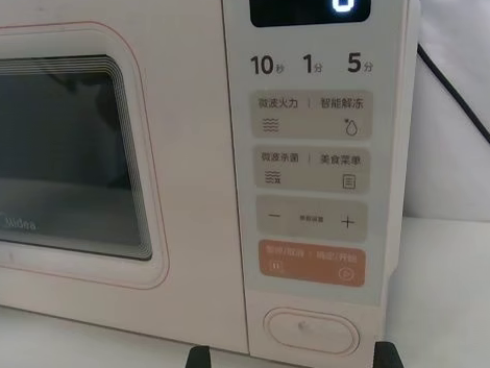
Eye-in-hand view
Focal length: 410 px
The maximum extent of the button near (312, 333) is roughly six centimetres.
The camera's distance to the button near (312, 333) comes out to twenty-five centimetres.
